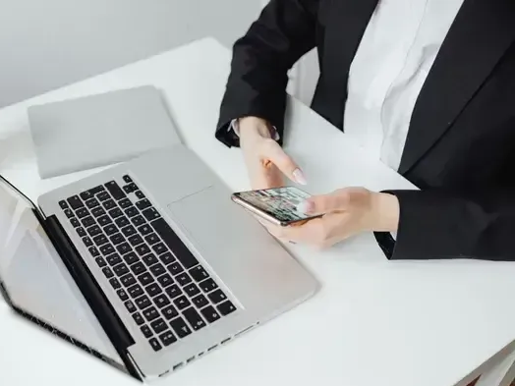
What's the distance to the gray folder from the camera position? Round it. approx. 128 cm
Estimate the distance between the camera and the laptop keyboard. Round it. approx. 109 cm
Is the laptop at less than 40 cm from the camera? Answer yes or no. no
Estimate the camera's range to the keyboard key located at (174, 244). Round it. approx. 111 cm
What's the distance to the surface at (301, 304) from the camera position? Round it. approx. 105 cm
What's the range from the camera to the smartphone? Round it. approx. 106 cm
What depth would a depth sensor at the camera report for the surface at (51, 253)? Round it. approx. 110 cm
